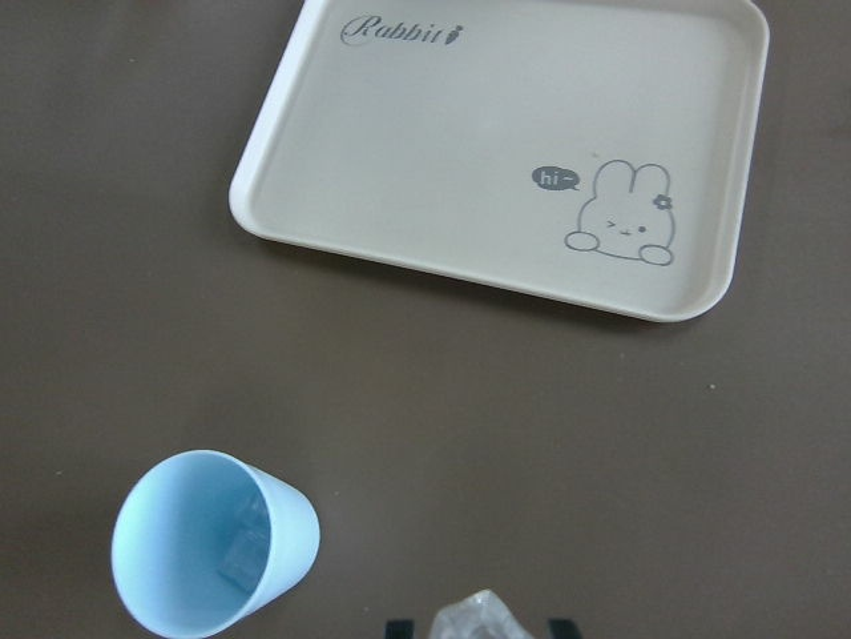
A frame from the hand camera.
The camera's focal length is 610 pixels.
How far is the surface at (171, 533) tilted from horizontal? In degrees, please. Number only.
82
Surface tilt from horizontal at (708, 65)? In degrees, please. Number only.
1
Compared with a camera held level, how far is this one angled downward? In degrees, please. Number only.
69
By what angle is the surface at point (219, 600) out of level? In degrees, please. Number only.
87
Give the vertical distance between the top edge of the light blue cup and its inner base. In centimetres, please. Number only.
7.4
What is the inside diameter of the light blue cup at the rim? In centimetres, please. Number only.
7.2
